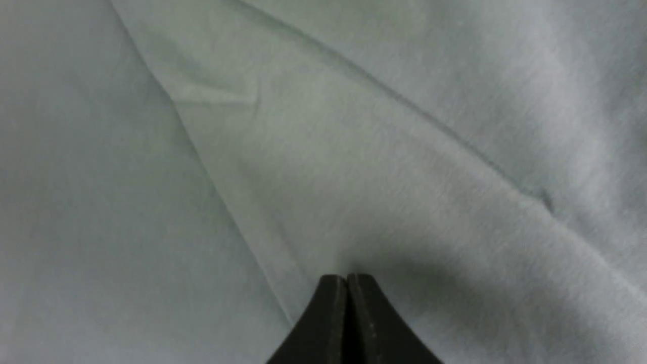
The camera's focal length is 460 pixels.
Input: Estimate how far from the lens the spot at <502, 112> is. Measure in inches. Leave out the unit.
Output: 4.4
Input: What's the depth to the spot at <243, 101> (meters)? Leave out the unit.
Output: 0.136
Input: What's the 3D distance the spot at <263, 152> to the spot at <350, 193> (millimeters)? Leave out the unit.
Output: 29
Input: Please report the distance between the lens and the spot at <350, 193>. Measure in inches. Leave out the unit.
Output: 5.0
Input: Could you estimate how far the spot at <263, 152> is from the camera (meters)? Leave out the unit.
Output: 0.135
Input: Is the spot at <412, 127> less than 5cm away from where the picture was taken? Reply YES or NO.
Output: NO
